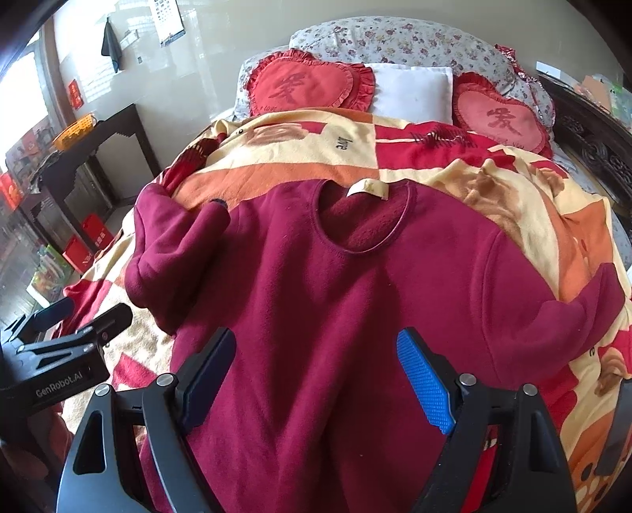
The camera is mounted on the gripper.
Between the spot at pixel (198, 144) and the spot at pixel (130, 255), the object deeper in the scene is the spot at pixel (198, 144).
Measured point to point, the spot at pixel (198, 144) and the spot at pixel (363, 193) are thirty-seven centimetres apart.
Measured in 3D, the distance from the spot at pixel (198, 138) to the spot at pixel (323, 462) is sixty-six centimetres.
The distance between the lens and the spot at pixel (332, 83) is fifty-seven centimetres.
